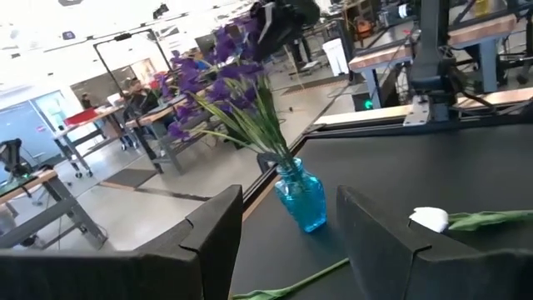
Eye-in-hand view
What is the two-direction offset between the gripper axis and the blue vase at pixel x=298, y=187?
right by 40 millimeters, then down by 160 millimeters
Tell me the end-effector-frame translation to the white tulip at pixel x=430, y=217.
right by 220 millimeters, then down by 161 millimeters, then forward by 233 millimeters
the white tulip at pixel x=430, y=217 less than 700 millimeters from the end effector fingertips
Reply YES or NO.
YES
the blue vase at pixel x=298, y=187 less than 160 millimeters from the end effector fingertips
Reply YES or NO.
NO
